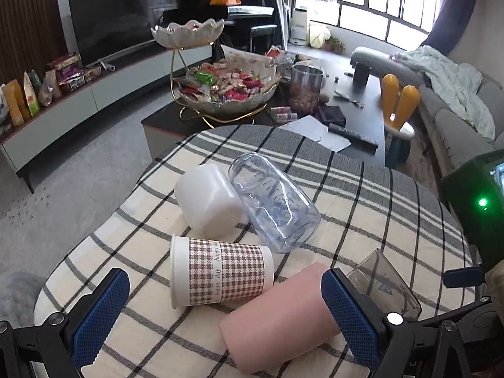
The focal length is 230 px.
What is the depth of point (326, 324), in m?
0.16
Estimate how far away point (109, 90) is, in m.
1.26
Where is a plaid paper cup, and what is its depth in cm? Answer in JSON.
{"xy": [209, 272], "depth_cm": 19.1}
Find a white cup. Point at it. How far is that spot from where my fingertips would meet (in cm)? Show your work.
Where the fingertips would meet: pixel (224, 265), depth ≈ 13.1 cm
White cup: pixel (209, 204), depth ≈ 24.5 cm
Forward = object depth - fingertip depth = 24.5 - 13.1 = 11.4 cm
Right of the fingertips ≈ -1.6 cm
Down from the fingertips ≈ -3.5 cm
Total distance = √(forward² + right² + down²) = √(11.4² + (-1.6)² + (-3.5)²) = 12.0 cm
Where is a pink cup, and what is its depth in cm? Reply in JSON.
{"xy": [289, 320], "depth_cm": 16.0}
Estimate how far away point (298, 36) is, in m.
3.42
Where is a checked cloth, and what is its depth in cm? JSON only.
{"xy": [163, 374], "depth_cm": 17.8}
